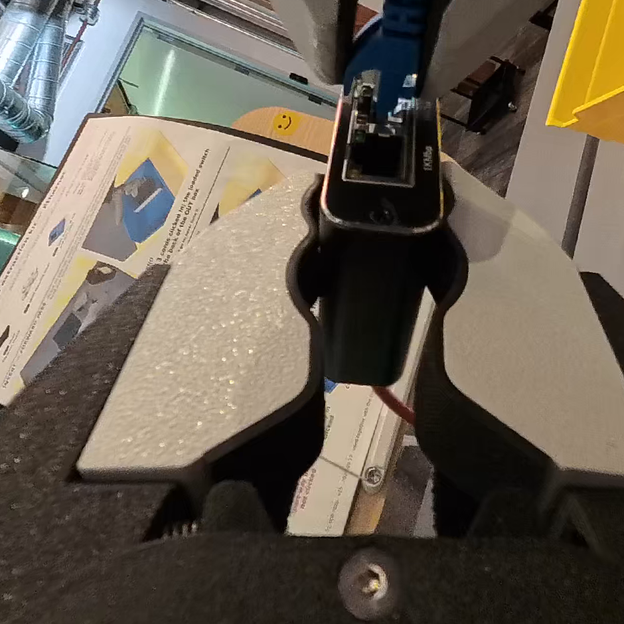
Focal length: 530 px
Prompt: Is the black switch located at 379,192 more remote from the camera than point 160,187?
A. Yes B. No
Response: B

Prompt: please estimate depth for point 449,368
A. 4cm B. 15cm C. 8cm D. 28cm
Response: C

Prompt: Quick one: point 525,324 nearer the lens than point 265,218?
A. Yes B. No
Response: A

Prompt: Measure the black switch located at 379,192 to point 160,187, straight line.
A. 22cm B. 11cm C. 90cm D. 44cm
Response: D

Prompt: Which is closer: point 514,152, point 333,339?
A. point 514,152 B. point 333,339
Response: B

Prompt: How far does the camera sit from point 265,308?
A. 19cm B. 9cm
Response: B

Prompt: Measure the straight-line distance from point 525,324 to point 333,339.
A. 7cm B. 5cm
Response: B

